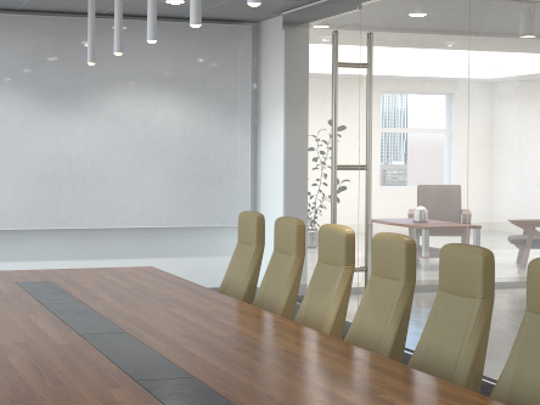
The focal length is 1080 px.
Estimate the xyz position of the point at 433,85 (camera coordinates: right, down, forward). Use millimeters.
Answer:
(1409, -1010, 9364)

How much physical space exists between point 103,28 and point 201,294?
5.97 m

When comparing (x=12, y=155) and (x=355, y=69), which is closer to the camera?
(x=355, y=69)

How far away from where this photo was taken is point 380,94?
10.3 meters

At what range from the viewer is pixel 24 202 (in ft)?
40.4

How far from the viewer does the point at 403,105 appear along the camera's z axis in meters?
9.88

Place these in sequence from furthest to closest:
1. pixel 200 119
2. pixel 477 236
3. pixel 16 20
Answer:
pixel 200 119, pixel 16 20, pixel 477 236

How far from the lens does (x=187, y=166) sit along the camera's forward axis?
1300 cm

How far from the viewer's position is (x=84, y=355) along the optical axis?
5.15 meters

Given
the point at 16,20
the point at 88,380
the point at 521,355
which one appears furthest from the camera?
the point at 16,20

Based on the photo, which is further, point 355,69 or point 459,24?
point 355,69

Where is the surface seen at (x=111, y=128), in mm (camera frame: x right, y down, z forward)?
(-1874, -876, 12637)

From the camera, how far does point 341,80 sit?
11101mm

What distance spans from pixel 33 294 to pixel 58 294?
0.17 m

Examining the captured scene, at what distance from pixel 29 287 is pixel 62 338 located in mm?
2176

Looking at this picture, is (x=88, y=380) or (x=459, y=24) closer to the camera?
(x=88, y=380)

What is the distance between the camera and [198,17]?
6392 mm

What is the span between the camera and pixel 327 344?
18.2ft

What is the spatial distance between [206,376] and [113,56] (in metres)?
8.41

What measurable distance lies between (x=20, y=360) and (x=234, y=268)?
381 cm

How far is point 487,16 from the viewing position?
338 inches

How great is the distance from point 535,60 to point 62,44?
6228 millimetres

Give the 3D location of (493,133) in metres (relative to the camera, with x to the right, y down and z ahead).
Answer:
(1.74, -0.55, 8.53)
